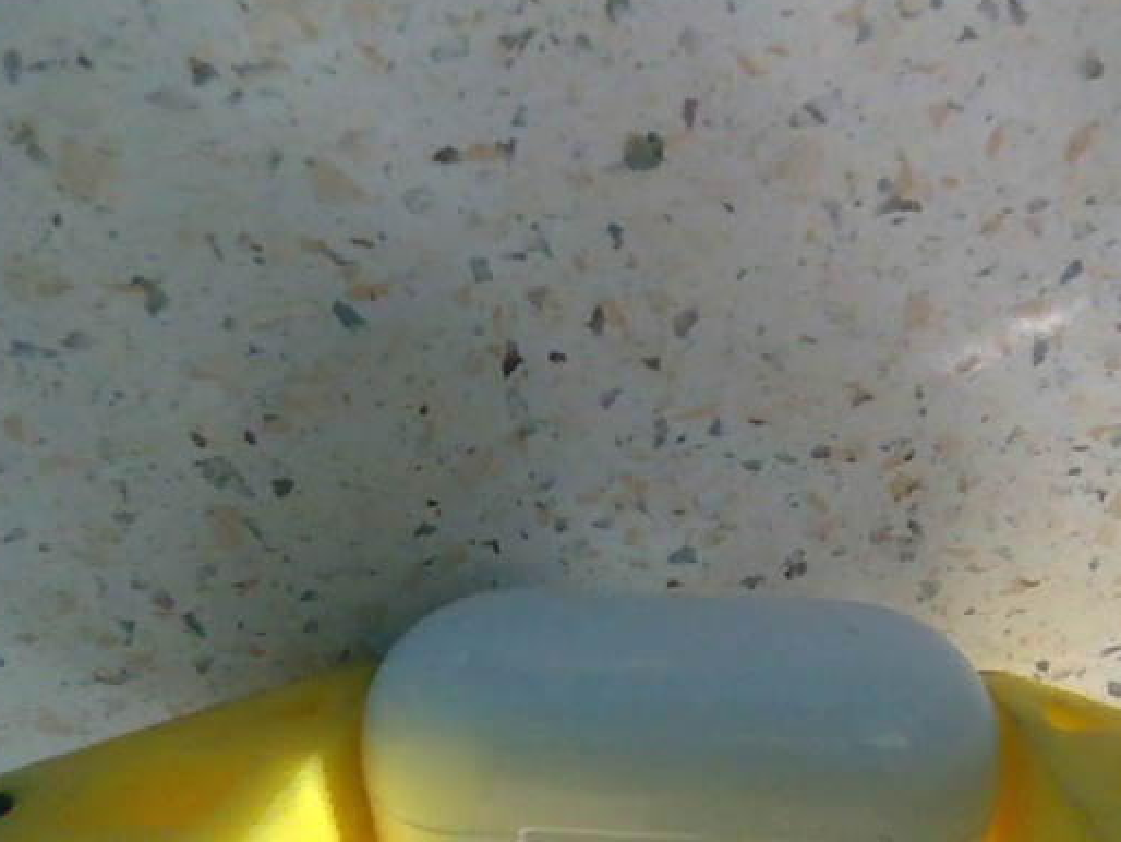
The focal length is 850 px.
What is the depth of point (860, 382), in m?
0.086
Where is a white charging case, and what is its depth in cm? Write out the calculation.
Position in the image: (592, 760)
Edge pixels: (365, 760), (995, 760)
Apparent span = 995 - 365 = 630 px
Real span ≈ 5.4 cm
Distance from the camera = focal length × real span / apparent span = 850 × 5.4 / 630 = 7.3 cm
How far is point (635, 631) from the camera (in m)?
0.075
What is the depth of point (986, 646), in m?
0.100
